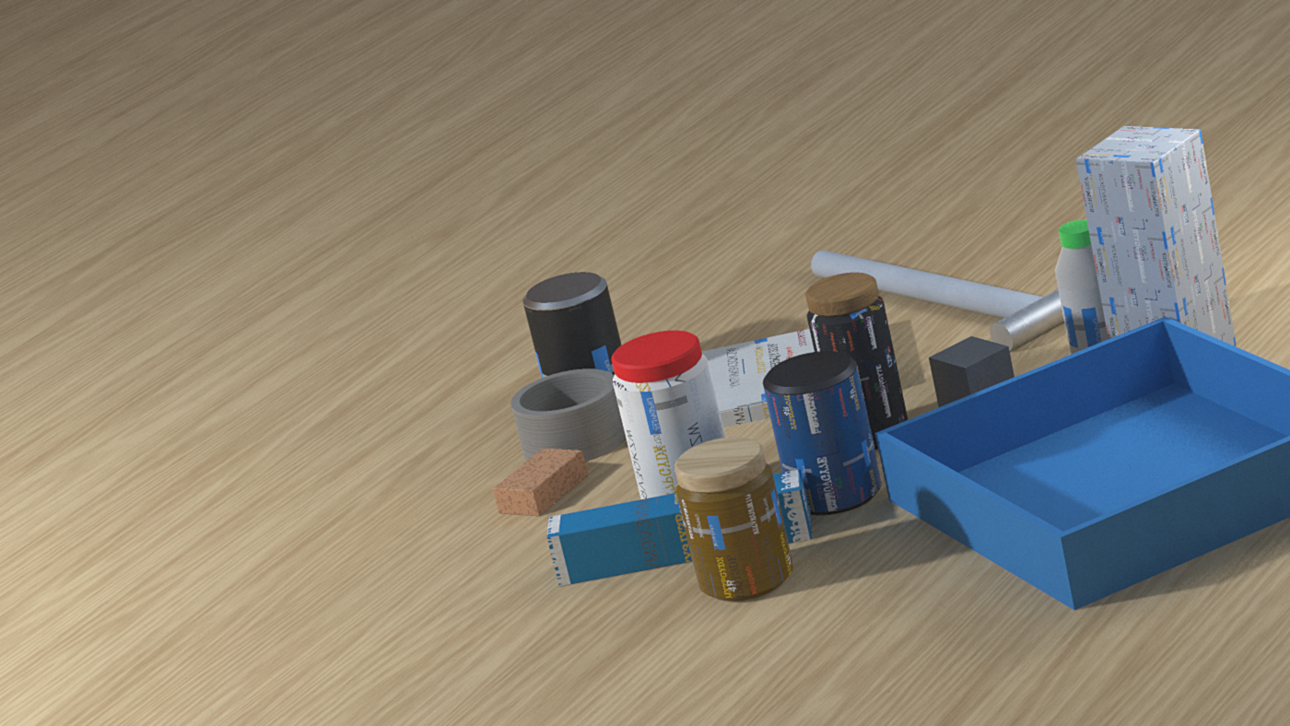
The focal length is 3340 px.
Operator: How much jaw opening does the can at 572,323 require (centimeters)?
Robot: 7 cm.
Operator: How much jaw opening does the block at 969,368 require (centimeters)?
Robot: 7 cm.
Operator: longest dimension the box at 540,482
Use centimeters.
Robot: 8 cm.
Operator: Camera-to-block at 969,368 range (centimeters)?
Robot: 268 cm.
